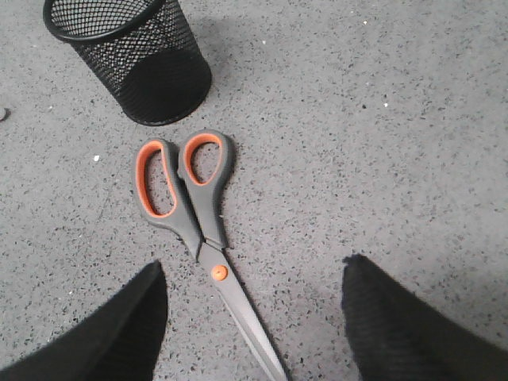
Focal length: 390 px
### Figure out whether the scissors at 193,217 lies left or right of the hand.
left

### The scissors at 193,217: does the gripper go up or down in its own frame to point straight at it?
down

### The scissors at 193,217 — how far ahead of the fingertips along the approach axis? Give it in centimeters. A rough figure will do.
around 14 cm

